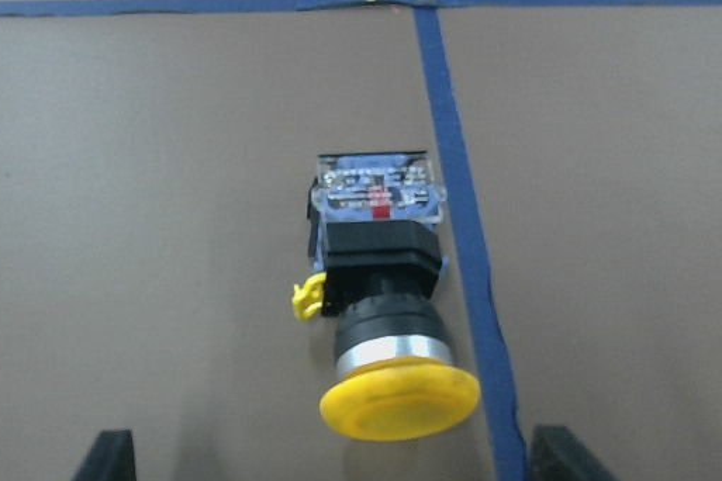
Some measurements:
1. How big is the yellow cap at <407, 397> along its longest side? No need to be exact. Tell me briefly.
The physical length of the yellow cap at <407, 397> comes to roughly 38 millimetres.
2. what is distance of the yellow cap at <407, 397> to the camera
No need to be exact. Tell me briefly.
The yellow cap at <407, 397> is at a depth of 156 millimetres.
